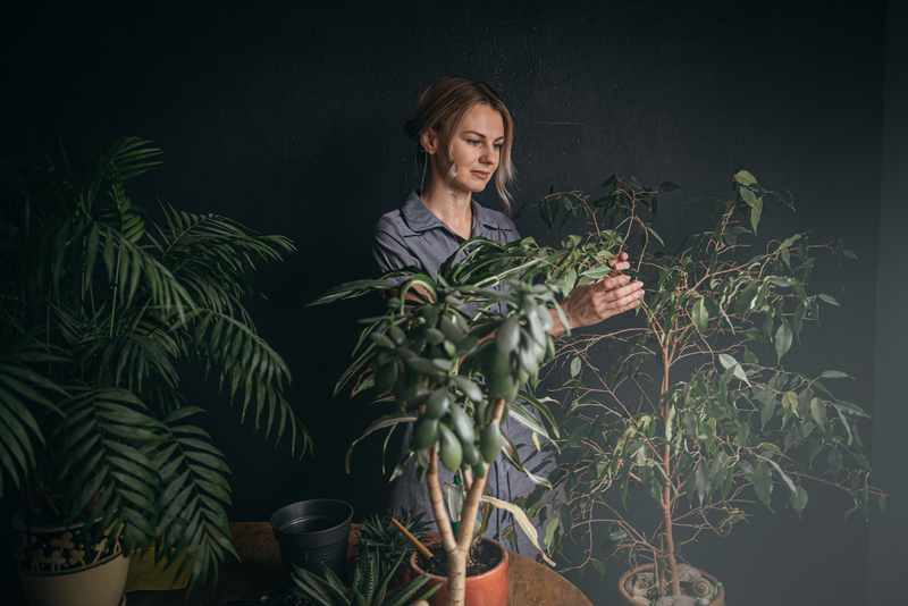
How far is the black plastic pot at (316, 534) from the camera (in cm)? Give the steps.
Edge pixels: (270, 522), (351, 522)
True size ≈ 15.5 cm
Apparent size = 351 − 270 = 81 px
Focal length ≈ 520 px
Distance from the camera = focal length × true size / apparent size = 520 × 15.5 / 81 = 99.5 cm
